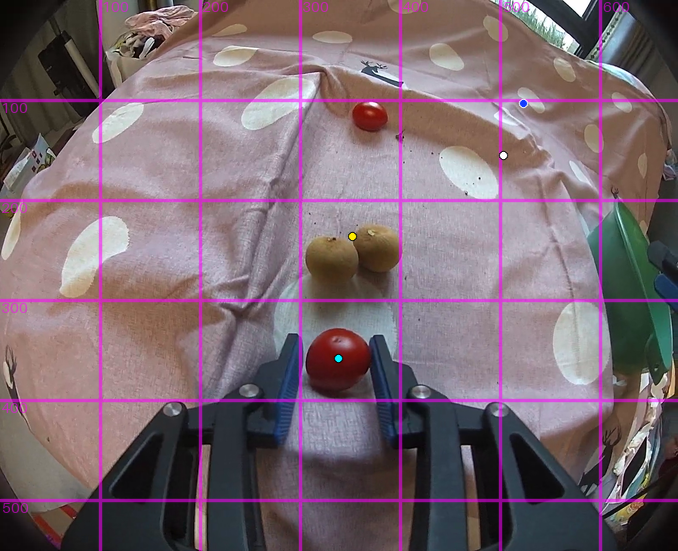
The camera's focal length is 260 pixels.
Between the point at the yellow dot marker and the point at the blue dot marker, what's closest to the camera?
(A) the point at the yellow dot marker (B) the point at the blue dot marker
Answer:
(A) the point at the yellow dot marker
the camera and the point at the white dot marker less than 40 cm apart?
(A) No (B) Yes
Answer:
(B) Yes
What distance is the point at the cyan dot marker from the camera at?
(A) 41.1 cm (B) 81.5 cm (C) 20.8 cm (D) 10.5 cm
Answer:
(D) 10.5 cm
